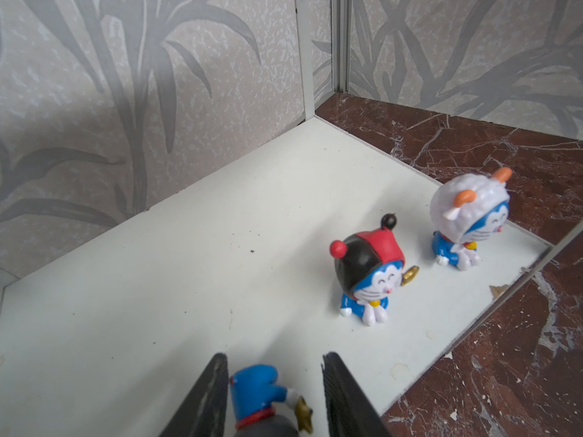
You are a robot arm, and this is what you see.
Once the image is turned upside down by a half-turn rotation, is the white-headed toy at 465,221 on the left or right of the red-black-headed toy at 368,271? Return JSON.
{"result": "left"}
Moving the center of a region of interest from the red-black-headed toy at 368,271 over to the grey-headed blue toy at 256,392, is the horizontal move to the right or left? Return JSON.
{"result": "left"}
Which answer, right or left, is the mistaken side of the gripper where the white-headed toy at 465,221 sits in the camera view? Return JSON.
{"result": "left"}
